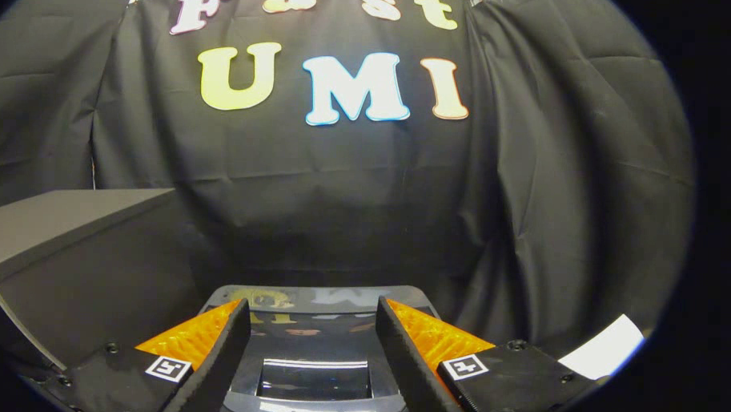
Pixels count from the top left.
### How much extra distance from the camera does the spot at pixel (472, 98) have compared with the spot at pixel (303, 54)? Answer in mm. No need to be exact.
138 millimetres.

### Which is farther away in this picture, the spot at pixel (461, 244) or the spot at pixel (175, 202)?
The spot at pixel (461, 244).

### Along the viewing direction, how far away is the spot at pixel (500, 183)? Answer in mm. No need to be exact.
820 millimetres.

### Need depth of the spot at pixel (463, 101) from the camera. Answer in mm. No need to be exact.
923 millimetres.

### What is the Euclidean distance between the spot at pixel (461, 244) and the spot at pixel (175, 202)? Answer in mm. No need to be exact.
992 millimetres.

